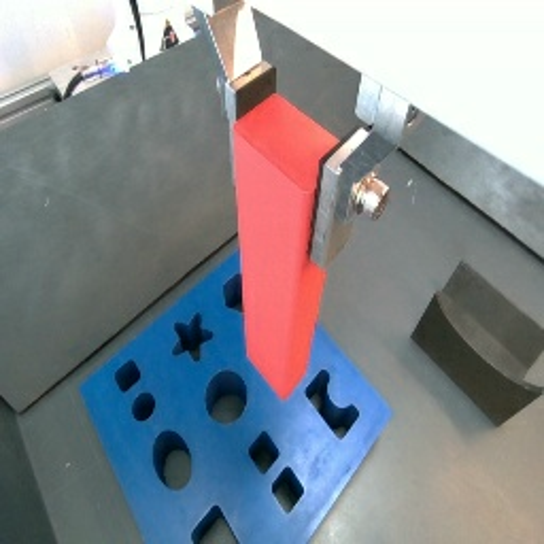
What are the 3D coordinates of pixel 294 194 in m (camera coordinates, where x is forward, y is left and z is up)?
(0.121, -0.010, 0.022)

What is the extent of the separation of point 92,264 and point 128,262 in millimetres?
42

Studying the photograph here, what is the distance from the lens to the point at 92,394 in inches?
13.23

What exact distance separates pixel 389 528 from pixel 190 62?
18.91 inches

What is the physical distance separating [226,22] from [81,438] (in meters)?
0.37

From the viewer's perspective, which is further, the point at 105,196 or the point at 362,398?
the point at 105,196

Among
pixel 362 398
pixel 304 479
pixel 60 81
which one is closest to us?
pixel 304 479

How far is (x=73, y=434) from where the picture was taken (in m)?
0.37

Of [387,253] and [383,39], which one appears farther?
[387,253]

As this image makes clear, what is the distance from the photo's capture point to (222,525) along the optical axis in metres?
0.32

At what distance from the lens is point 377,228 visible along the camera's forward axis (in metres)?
0.52

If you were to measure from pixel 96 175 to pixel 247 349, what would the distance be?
283 millimetres

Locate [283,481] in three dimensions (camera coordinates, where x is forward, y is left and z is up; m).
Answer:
(0.338, -0.018, -0.158)

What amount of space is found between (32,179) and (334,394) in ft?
1.22

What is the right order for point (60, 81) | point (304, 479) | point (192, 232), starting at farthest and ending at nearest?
1. point (60, 81)
2. point (192, 232)
3. point (304, 479)

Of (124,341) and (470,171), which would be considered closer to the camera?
(124,341)

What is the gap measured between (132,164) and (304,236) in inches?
13.92

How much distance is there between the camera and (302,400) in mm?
339

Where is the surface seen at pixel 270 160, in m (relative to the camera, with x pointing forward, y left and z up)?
(0.123, -0.002, 0.032)

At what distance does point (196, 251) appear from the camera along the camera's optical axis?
472mm

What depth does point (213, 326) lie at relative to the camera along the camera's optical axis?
1.233 feet

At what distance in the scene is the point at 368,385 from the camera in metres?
0.35

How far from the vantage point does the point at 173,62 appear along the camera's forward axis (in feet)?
1.43
